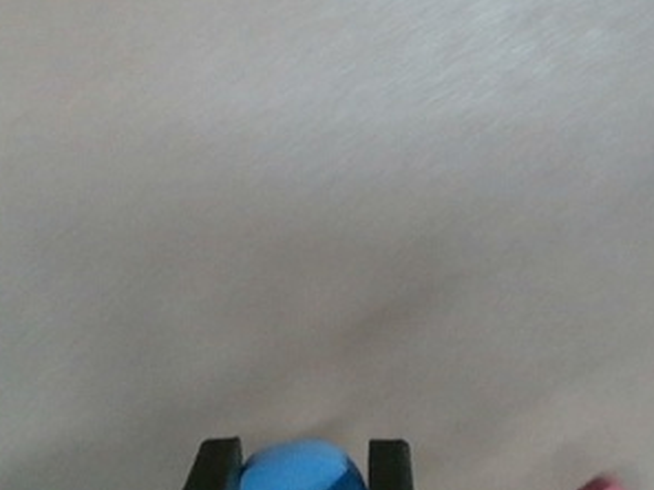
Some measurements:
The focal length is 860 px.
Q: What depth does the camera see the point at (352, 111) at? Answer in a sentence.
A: Looking through the camera, the point at (352, 111) is about 7.3 inches away.
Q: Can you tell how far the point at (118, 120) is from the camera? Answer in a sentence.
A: In this image, the depth of the point at (118, 120) is roughly 7.4 inches.
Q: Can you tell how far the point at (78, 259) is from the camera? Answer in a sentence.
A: The z-distance from the camera to the point at (78, 259) is 7.5 inches.
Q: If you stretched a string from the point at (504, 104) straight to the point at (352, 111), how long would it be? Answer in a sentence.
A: Measured point to point, the point at (504, 104) and the point at (352, 111) are 1.3 inches apart.
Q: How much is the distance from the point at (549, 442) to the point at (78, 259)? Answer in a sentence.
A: As the crow flies, the point at (549, 442) to the point at (78, 259) is 4.4 inches.
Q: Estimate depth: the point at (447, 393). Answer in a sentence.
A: The camera sees the point at (447, 393) at a depth of 7.7 inches.
